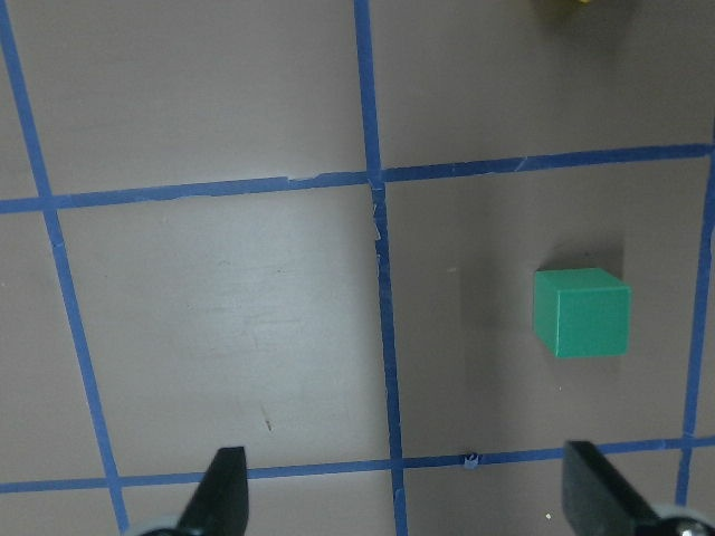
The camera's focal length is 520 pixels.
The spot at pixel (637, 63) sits 35 cm from the camera.
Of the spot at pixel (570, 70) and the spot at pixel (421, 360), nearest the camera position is the spot at pixel (570, 70).
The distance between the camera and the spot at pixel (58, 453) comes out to 43 cm.
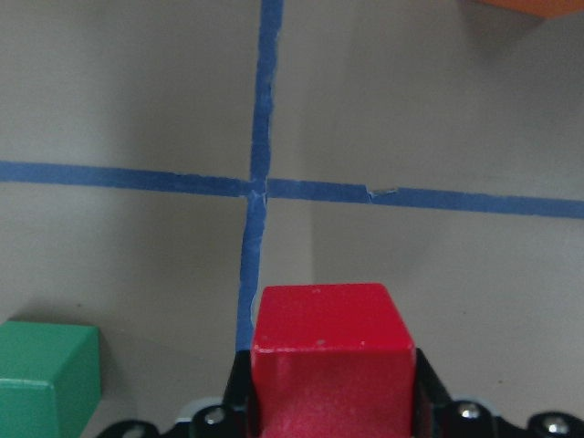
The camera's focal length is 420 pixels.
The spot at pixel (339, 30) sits 19 cm from the camera.
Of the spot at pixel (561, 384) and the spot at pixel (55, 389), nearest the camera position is the spot at pixel (55, 389).
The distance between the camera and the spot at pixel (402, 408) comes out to 14 cm.
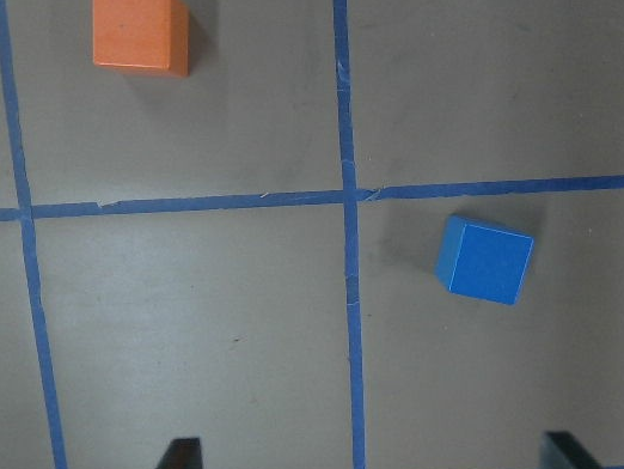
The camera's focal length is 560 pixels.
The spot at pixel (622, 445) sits 44 cm from the camera.
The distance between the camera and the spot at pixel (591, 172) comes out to 41 cm.
